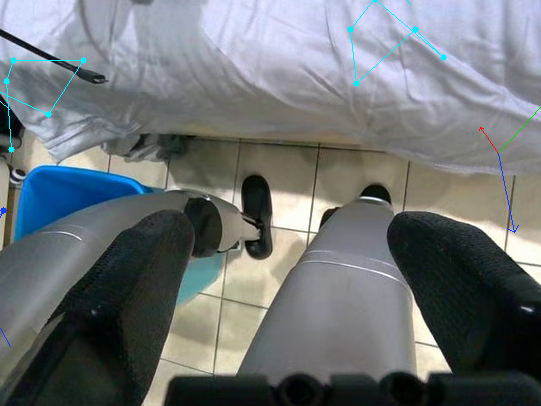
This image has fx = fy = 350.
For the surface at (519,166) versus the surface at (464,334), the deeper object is the surface at (519,166).
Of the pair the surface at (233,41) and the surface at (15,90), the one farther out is the surface at (15,90).
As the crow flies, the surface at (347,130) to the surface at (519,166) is 18.8cm.
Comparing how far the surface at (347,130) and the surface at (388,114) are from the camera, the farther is the surface at (347,130).
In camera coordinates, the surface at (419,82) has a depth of 29.9cm.
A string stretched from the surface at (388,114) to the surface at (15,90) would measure 49.4cm.
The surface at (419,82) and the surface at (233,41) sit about 17.2cm from each other.
